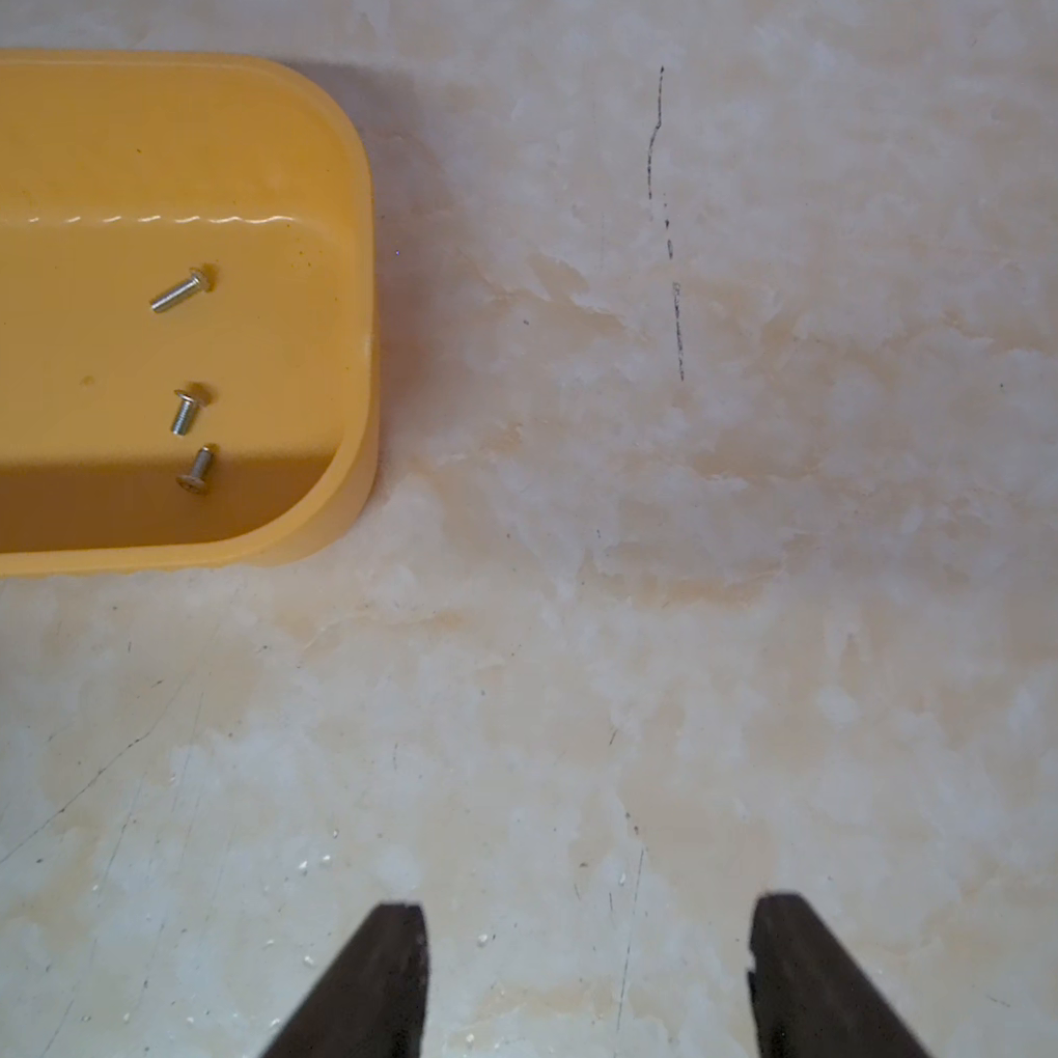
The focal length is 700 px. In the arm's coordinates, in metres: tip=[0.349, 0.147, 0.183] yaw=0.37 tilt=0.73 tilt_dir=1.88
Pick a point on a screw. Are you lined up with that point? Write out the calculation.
Screw: pixel (196, 280)
Going straight down, the gripper lands at: (552, 836)
Gap right in the image ≈ -0.150 m
Gap up in the image ≈ 0.199 m
Image right, in the arm's axes = (cos(yaw), sin(yaw)) = (cos(0.37), sin(0.37)) = (0.932, 0.362)
Image up, in the arm's axes = (-sin(yaw), cos(yaw)) = (-0.362, 0.932)
Move = gap right · image right + gap up · image up = -0.150 · (0.932, 0.362) + 0.199 · (-0.362, 0.932) = (-0.212, 0.131) m
New position = tip + move = (0.349, 0.147) + (-0.212, 0.131) = (0.137, 0.278) m
Distance to move = √((-0.212)² + 0.131²) = 0.249 m
Lined up (within 0.02 m)? 0.249 ≥ 0.02, so no
